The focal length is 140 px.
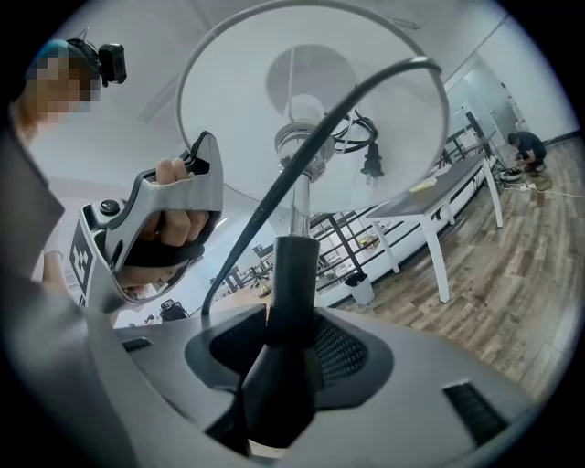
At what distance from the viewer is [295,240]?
96 millimetres

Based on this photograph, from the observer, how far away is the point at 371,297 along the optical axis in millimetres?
1265

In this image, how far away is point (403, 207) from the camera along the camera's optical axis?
902 millimetres

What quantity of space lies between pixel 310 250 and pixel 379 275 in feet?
5.74

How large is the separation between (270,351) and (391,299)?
4.929 feet

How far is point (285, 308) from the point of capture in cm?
9.0

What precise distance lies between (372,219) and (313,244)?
141.6 cm

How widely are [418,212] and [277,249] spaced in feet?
3.08

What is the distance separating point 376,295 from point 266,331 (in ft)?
5.29

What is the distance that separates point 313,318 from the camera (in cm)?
9.2

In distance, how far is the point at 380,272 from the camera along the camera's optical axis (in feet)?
4.79

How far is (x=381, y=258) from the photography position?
1594 millimetres

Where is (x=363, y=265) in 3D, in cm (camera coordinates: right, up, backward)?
(89.2, -41.0, -161.8)

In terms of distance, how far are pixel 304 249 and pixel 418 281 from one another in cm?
158.7

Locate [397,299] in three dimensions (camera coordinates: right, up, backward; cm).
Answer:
(97.7, -62.1, -104.2)

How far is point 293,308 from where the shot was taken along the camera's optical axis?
0.09m

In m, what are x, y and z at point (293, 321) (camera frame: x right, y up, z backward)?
(0.001, -0.063, -0.089)

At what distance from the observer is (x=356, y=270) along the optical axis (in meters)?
1.59
